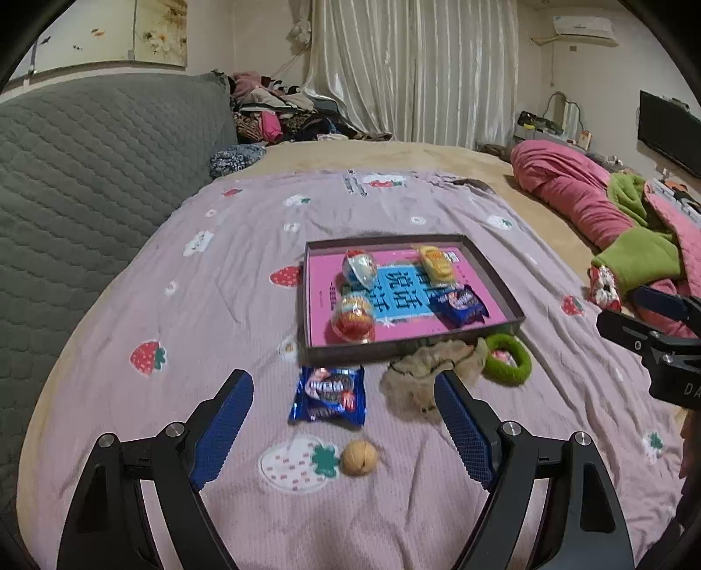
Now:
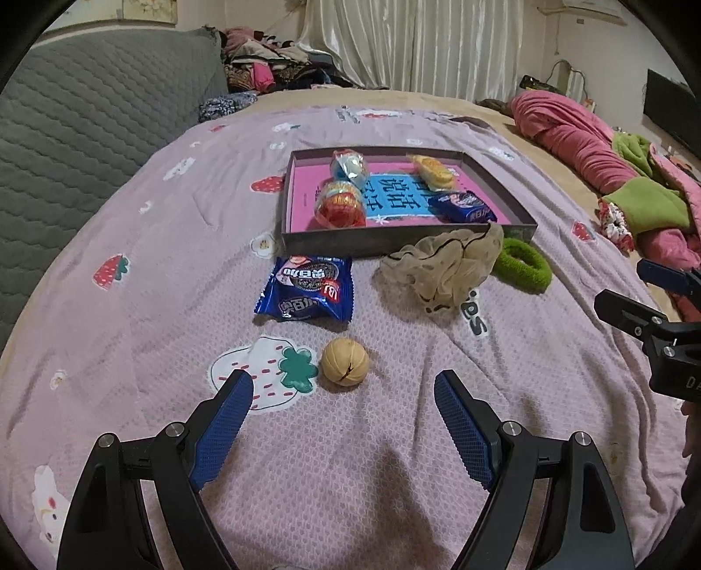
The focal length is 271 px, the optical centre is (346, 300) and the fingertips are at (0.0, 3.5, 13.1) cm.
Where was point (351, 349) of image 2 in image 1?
[365, 452]
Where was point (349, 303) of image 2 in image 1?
[363, 410]
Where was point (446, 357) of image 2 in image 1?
[435, 449]
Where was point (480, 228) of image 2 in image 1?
[471, 337]
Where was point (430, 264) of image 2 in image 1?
[426, 382]
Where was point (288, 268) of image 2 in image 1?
[313, 382]
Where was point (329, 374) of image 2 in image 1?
[349, 467]
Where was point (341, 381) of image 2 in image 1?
[358, 472]
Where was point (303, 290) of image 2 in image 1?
[328, 403]
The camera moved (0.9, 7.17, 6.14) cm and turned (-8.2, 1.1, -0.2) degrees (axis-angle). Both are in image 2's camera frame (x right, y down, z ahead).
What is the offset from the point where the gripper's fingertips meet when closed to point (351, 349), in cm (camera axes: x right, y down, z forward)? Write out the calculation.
Same point in image 1: (365, 452)
Lens distortion: too large to triangulate
Depth by eye ≈ 17.2 cm
Right of the camera = (x - centre x) × depth / focal length = (351 - 346) × 17.2 / 271 = 0.3 cm
Down from the camera = (y - centre y) × depth / focal length = (349 - 300) × 17.2 / 271 = 3.1 cm
Offset = (right, down, depth) - fingertips = (0.3, 3.1, 17.2) - (0.0, 3.5, 13.1) = (0.3, -0.4, 4.1) cm
Between the fingers? no
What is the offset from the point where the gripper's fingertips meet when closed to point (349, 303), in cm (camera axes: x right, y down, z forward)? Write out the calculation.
Same point in image 1: (363, 410)
Lens distortion: too large to triangulate
Depth by eye ≈ 21.4 cm
Right of the camera = (x - centre x) × depth / focal length = (349 - 346) × 21.4 / 271 = 0.2 cm
Down from the camera = (y - centre y) × depth / focal length = (303 - 300) × 21.4 / 271 = 0.2 cm
Offset = (right, down, depth) - fingertips = (0.2, 0.2, 21.4) - (0.0, 3.5, 13.1) = (0.2, -3.3, 8.3) cm
Between the fingers? no
